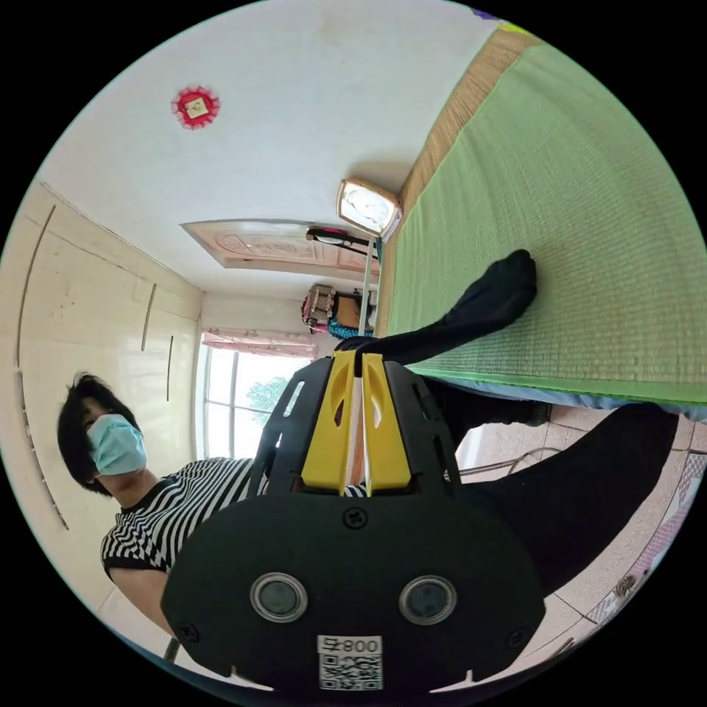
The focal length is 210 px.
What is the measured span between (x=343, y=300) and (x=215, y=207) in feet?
7.274

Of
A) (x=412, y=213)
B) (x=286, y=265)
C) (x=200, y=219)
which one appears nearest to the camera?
(x=412, y=213)

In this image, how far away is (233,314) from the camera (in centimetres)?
354.0

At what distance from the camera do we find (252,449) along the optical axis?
12.563ft

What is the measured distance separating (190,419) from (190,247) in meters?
3.479

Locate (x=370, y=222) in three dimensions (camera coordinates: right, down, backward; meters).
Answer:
(0.131, -0.965, -1.287)

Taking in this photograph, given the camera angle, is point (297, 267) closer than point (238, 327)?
Yes

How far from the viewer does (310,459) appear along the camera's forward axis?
6.5 cm

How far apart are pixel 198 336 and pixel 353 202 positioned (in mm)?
3946

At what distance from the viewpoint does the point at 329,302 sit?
2940mm

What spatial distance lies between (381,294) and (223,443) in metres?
4.587

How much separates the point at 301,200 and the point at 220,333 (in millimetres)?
3220

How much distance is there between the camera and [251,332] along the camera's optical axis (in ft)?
11.851

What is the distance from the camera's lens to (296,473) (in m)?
0.060

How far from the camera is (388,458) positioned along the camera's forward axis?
0.217 ft

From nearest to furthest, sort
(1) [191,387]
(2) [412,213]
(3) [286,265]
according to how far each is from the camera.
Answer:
1. (2) [412,213]
2. (3) [286,265]
3. (1) [191,387]

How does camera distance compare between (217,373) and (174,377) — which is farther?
(217,373)

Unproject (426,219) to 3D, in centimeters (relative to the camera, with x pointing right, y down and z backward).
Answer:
(31.3, -58.4, -72.0)

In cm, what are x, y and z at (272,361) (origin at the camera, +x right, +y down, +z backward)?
(-157.1, 6.3, -384.8)

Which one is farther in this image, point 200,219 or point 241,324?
point 241,324

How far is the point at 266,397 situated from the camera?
12.772ft

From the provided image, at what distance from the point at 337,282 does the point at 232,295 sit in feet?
7.280

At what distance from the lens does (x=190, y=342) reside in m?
3.313
